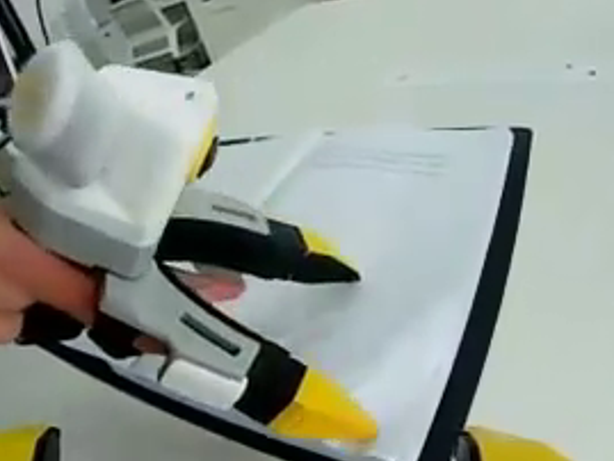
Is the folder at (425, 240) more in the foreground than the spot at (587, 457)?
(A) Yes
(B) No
(B) No
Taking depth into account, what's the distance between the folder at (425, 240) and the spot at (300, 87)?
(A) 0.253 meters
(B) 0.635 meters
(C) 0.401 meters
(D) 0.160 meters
(C) 0.401 meters
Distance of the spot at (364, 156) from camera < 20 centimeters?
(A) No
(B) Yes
(A) No
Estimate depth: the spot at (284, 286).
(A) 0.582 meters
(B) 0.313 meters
(B) 0.313 meters
